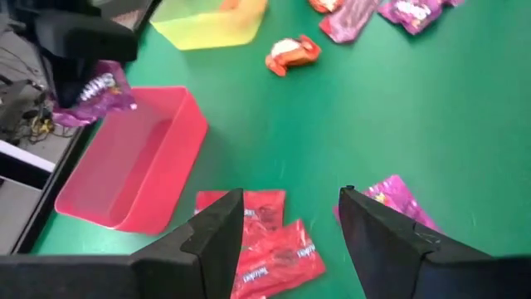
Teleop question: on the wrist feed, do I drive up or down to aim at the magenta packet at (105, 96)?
Up.

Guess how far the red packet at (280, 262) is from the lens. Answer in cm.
25.5 cm.

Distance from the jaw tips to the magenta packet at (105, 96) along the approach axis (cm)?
18.0 cm.

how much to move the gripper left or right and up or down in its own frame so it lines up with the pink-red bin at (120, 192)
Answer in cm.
21.9 cm left, 12.6 cm down.

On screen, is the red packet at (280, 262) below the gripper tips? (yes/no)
Yes.

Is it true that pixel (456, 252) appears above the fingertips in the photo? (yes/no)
No.

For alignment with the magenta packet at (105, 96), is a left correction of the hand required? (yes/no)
Yes.

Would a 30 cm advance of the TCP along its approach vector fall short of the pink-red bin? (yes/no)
No.

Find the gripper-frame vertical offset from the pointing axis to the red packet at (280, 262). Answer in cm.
13.0 cm down.

